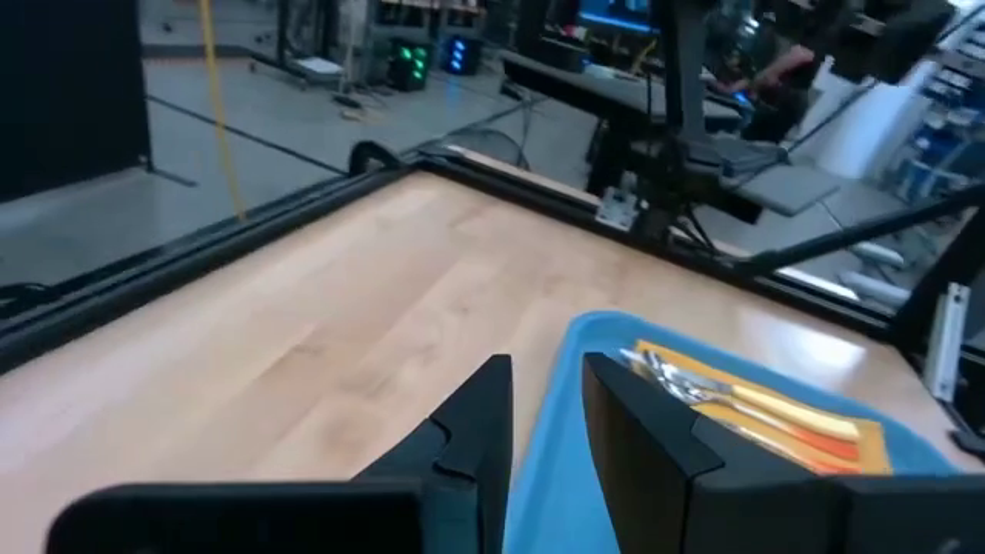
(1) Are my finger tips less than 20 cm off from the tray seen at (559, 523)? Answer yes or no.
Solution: No.
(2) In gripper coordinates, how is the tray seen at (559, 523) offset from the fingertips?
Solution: 2.8 cm right, 19.2 cm down, 14.3 cm forward.
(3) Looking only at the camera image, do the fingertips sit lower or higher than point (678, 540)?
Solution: Higher.
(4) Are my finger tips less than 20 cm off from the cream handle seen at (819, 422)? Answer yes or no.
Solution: No.
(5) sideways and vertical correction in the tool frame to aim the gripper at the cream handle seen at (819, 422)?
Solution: 27.8 cm right, 21.4 cm down.
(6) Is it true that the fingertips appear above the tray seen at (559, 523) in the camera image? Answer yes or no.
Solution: Yes.
